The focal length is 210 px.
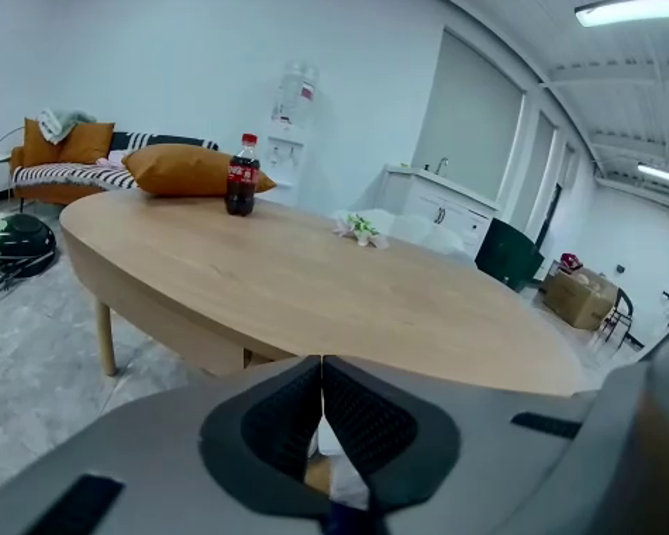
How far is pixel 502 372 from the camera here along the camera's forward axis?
0.170 m

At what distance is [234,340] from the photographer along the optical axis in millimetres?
147

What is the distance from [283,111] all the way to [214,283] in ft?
4.671

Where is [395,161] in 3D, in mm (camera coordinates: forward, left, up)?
(1702, -538, 919)

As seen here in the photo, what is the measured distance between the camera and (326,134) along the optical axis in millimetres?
1500

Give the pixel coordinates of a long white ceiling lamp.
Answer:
[649,10]

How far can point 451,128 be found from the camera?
1.748 metres

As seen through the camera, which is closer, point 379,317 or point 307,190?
point 379,317

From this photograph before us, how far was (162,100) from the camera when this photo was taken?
1070mm

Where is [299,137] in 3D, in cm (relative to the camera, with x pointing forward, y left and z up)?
(121.9, 21.9, 84.0)

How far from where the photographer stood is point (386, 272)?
32.5cm

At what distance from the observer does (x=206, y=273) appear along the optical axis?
191mm

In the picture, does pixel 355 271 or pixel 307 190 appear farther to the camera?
pixel 307 190

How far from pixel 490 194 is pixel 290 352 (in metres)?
2.986

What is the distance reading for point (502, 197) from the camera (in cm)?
223.4

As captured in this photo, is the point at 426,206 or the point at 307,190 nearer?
the point at 426,206

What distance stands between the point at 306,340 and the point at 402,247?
0.407 m

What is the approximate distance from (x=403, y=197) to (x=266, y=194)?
3.109 feet
